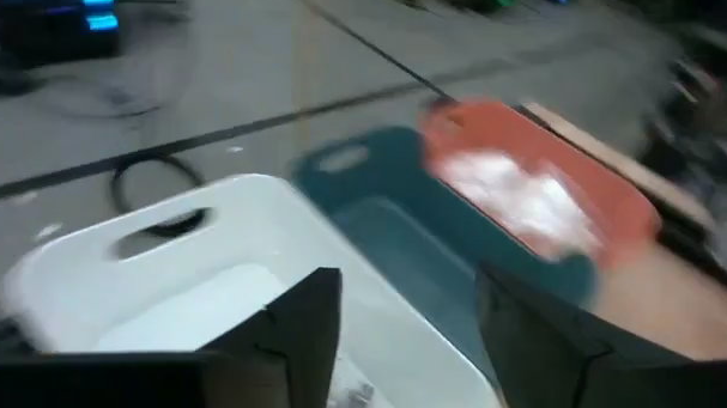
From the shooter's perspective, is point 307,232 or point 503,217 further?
point 503,217

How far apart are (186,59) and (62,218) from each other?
1.178 meters

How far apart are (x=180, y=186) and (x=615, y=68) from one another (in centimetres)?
414.1

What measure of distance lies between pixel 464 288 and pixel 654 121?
3.609m

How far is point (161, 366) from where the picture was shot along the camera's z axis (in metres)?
0.036

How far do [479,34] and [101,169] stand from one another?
10.934 ft

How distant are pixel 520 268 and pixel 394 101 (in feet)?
6.919

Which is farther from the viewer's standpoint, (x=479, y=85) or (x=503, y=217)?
(x=479, y=85)

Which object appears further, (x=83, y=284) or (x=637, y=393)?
(x=83, y=284)

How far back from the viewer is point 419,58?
9.339ft

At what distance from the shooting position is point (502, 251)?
1.020 ft

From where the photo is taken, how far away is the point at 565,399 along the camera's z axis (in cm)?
6.3

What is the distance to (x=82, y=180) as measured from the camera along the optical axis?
4.473ft

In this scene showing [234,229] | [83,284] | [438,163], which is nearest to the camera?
[83,284]

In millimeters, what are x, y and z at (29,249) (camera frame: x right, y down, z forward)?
(-983, 134, 1149)

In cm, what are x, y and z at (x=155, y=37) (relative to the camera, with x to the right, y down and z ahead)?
(-116.0, -92.7, 217.0)

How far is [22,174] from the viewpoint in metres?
1.326

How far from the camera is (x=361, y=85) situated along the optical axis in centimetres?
233.6

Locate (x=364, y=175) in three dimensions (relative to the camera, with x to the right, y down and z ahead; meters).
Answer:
(0.001, -0.025, 0.337)

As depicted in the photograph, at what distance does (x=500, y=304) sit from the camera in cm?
8.8

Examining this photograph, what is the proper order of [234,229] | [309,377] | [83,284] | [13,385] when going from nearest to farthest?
[13,385] → [309,377] → [83,284] → [234,229]

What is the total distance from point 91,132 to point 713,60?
195.9 cm

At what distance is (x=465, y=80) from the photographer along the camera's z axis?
8.994 feet
